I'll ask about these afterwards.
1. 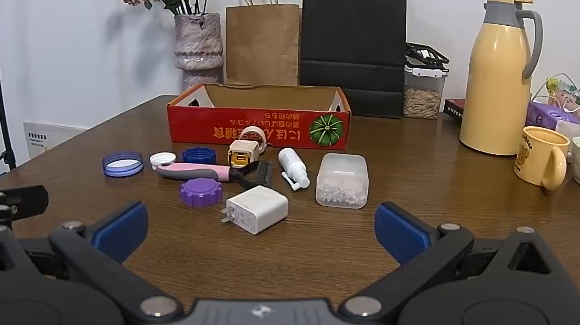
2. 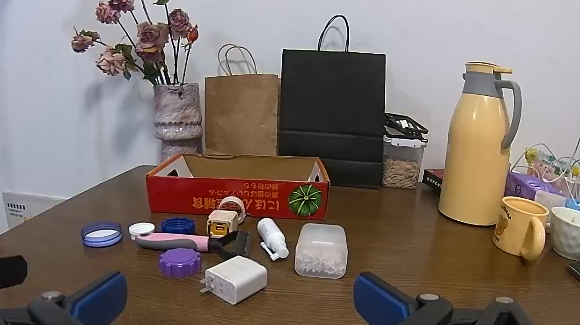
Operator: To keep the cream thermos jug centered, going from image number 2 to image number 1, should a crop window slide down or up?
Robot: up
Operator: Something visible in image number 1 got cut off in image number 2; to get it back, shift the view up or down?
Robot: down
